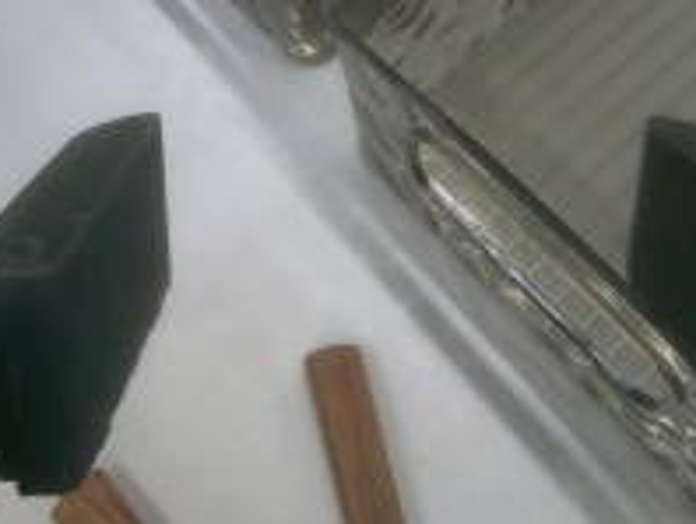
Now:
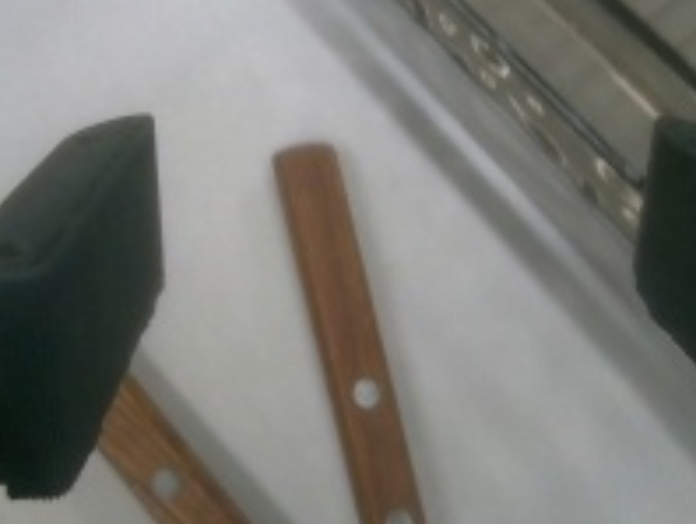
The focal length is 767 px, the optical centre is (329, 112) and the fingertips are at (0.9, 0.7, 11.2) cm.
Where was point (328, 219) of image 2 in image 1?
[356, 416]
